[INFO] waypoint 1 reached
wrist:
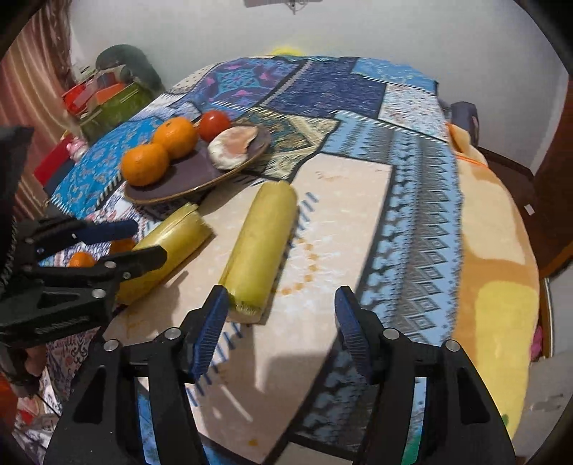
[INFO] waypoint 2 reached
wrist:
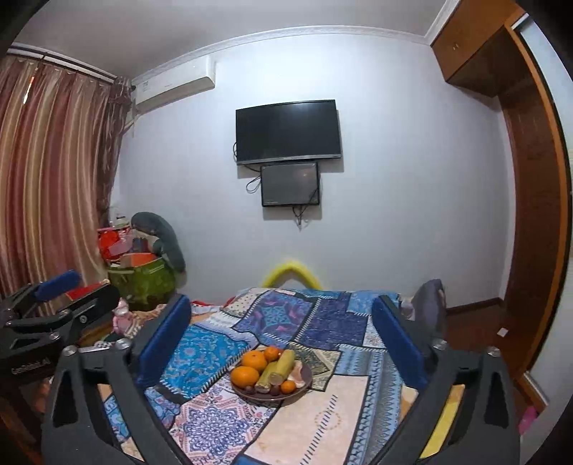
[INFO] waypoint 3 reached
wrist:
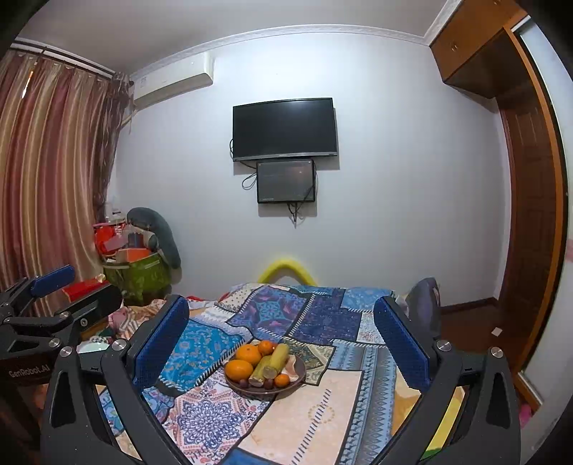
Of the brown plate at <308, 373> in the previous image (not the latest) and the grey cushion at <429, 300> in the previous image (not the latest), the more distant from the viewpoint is the grey cushion.
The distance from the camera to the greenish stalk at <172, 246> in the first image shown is 0.162 m.
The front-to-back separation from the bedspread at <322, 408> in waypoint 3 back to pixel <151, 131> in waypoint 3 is 1.279 m.
